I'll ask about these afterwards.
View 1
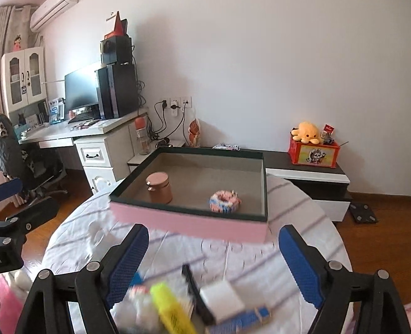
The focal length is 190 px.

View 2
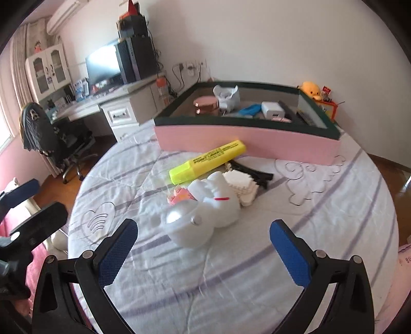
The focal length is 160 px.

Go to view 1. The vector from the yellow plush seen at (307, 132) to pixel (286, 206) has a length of 92.1 cm.
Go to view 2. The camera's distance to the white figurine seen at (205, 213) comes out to 12.1 cm.
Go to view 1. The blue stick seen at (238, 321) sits 16.2 cm from the camera.
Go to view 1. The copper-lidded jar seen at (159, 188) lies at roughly 36.1 cm from the camera.
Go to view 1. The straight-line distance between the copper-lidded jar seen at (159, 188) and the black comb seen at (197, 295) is 21.4 cm.
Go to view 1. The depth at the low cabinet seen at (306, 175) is 104.9 cm.
